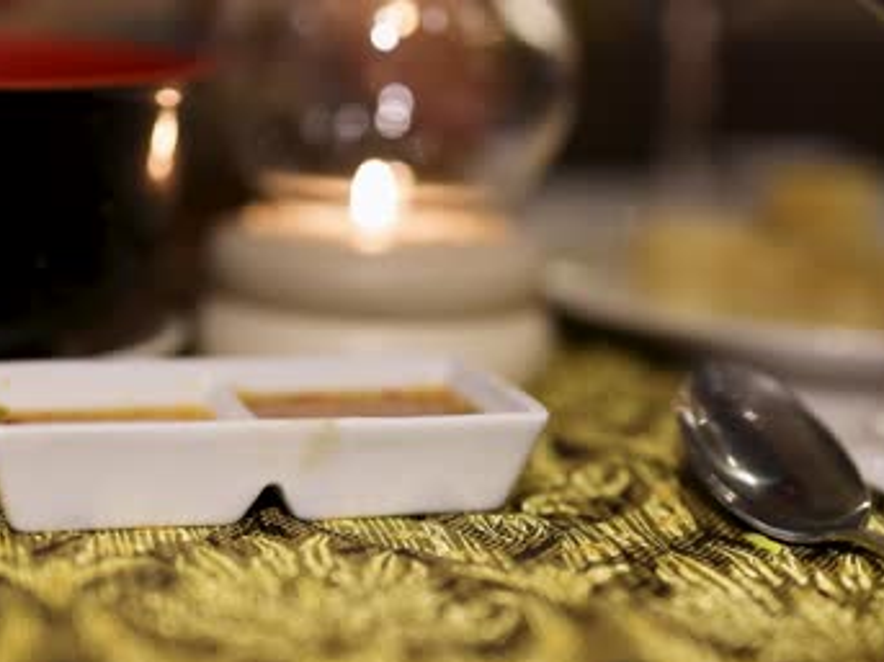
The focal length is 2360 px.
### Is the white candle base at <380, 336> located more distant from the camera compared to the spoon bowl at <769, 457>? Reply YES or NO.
YES

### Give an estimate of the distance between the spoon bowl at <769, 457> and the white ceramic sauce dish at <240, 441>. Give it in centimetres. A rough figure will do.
The direct distance between the spoon bowl at <769, 457> and the white ceramic sauce dish at <240, 441> works out to 13 cm.

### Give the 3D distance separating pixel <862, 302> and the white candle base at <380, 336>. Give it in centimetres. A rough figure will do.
The white candle base at <380, 336> lies at a distance from pixel <862, 302> of about 17 cm.

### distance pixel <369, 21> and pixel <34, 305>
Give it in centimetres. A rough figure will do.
The actual distance between pixel <369, 21> and pixel <34, 305> is close to 16 cm.

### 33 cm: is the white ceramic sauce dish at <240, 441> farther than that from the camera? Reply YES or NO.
YES

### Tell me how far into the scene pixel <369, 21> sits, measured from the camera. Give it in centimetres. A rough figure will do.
The depth at pixel <369, 21> is 71 cm.

